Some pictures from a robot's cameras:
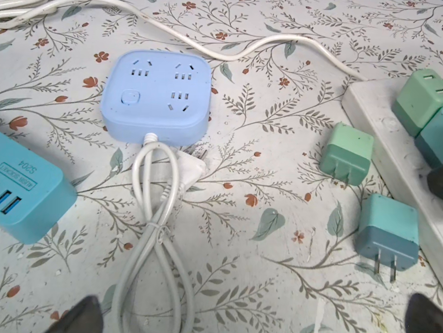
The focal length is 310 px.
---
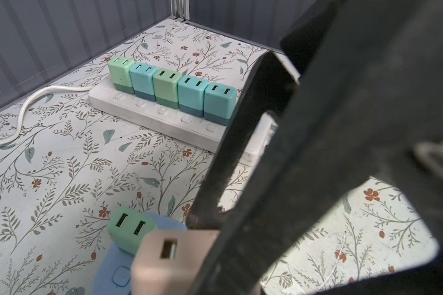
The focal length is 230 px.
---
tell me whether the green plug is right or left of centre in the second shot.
Left
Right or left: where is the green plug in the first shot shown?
Right
